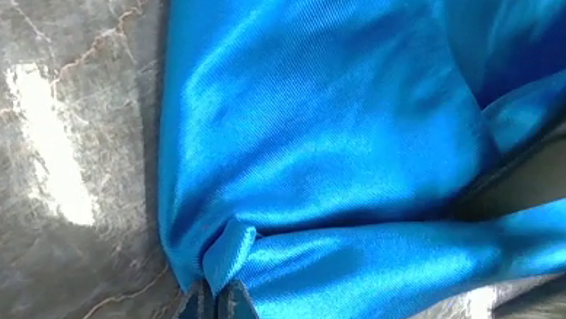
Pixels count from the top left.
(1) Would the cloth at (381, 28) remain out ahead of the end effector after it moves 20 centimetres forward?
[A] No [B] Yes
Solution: A
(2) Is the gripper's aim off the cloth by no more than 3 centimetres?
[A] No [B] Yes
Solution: A
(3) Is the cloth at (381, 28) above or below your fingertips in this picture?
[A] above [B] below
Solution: A
